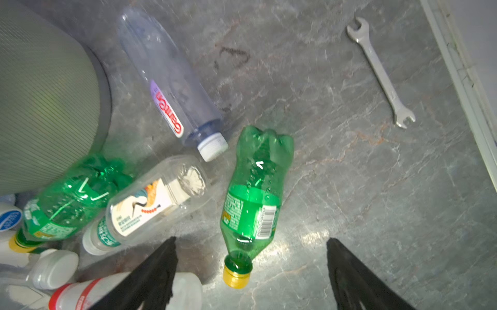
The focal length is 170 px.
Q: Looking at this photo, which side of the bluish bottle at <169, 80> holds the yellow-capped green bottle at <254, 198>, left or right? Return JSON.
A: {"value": "right"}
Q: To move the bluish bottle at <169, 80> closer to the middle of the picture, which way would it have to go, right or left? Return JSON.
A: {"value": "right"}
